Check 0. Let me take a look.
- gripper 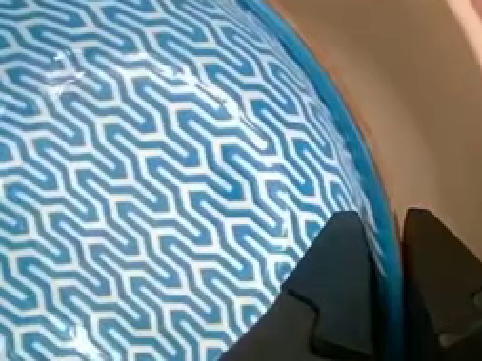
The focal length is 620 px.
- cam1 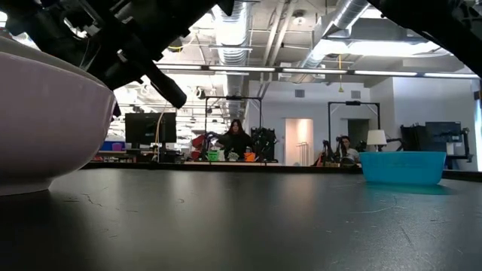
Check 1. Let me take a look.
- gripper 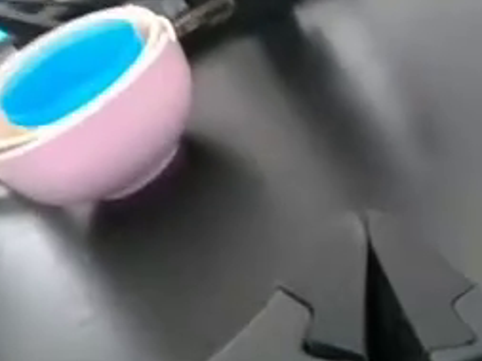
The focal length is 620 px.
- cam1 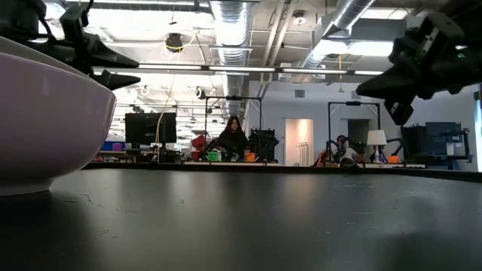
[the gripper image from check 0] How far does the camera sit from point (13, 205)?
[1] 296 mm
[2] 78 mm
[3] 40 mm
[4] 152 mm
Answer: [4]
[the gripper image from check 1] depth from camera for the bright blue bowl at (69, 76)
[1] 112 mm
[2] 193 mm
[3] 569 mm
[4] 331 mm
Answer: [3]
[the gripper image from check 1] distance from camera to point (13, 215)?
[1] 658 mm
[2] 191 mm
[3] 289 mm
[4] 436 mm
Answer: [1]
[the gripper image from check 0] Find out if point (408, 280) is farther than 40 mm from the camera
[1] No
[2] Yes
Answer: [2]
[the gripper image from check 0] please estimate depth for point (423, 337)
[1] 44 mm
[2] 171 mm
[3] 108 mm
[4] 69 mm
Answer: [4]
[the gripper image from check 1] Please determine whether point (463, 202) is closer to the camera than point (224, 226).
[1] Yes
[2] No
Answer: [1]
